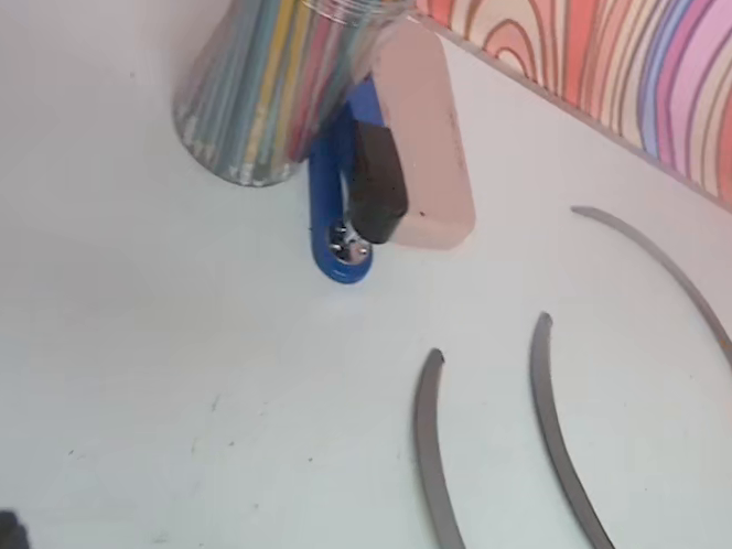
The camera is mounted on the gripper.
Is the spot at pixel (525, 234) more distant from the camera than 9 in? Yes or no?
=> yes
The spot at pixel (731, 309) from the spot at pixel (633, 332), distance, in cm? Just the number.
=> 12.7
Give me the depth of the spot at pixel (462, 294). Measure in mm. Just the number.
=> 475
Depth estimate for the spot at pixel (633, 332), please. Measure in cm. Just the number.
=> 53.8
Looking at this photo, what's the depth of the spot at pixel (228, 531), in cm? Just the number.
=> 35.3
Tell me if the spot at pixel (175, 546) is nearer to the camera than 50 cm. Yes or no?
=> yes
